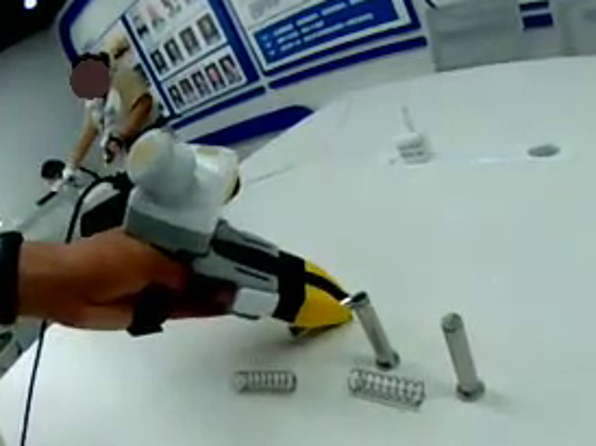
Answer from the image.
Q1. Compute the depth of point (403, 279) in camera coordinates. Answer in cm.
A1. 37.1 cm, roughly.

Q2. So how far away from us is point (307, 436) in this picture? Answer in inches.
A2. Somewhere near 10.4 in.

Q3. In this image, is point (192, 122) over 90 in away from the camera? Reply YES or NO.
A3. YES

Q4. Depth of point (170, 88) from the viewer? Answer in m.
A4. 3.620 m from the camera.

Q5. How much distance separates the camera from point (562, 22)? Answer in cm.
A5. It's roughly 85.8 cm from the lens.

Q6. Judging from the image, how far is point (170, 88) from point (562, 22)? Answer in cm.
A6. ~327.5 cm

